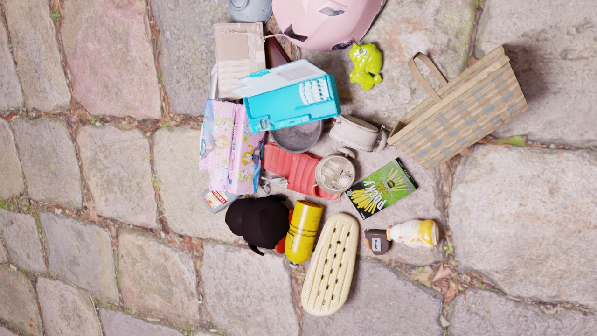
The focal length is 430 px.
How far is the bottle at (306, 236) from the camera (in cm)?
105.9
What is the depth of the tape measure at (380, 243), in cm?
100.1
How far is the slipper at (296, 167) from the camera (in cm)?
105.3
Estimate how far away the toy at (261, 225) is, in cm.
110.6
